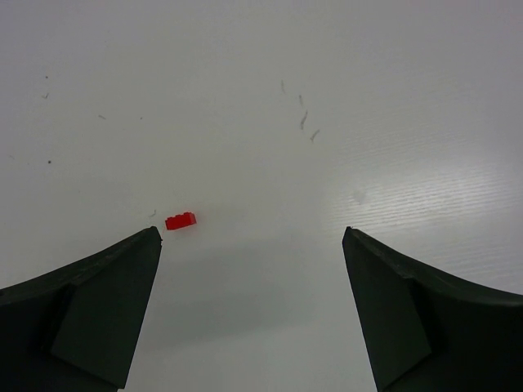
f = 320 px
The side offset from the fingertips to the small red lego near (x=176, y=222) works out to 0.07 m to the left.
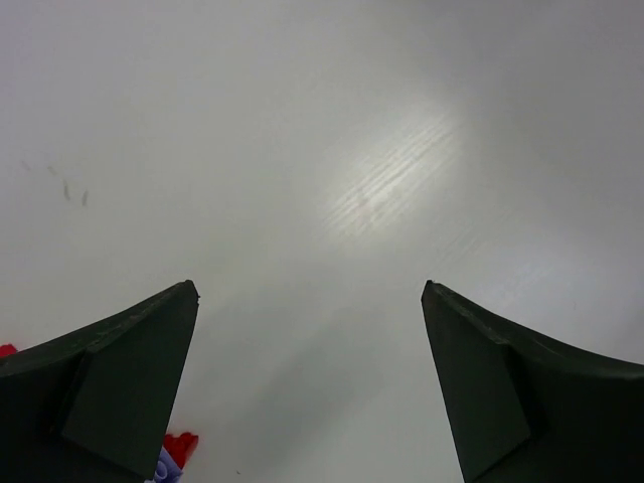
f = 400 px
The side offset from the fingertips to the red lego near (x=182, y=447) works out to 0.10 m to the left.
